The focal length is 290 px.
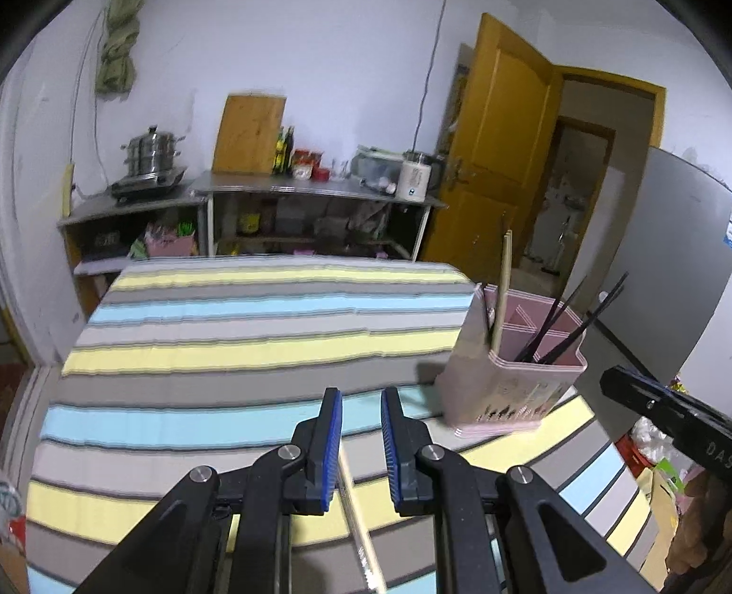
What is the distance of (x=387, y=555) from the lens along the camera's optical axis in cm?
16.4

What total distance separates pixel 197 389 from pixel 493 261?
198.8 cm

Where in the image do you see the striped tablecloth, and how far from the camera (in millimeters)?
(254, 321), 387 millimeters

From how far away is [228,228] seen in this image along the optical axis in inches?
52.63

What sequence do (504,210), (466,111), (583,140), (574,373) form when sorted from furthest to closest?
(583,140), (504,210), (466,111), (574,373)

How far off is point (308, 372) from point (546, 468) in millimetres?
314

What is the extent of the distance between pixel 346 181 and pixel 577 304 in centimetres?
256.9

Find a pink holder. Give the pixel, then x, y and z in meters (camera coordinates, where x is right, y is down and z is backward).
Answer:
(504, 387), at (0.139, 0.088, -0.255)

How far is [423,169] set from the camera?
123.5cm

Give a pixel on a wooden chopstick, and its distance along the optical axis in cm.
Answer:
(362, 534), 17.8 cm

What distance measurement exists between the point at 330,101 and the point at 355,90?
0.516ft

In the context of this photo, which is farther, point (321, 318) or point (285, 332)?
point (321, 318)

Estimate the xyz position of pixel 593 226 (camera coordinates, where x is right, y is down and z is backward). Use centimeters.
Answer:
(223.6, -75.6, -217.2)

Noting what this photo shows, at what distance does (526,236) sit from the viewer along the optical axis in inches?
119.10

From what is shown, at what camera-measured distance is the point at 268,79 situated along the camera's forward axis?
3.695 ft

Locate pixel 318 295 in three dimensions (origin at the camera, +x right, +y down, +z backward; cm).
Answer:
(-7.7, -0.2, -47.6)

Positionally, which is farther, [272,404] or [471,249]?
[471,249]

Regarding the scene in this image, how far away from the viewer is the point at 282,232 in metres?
1.485

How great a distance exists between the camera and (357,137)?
4.822 feet

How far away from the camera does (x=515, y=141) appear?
141.3 cm
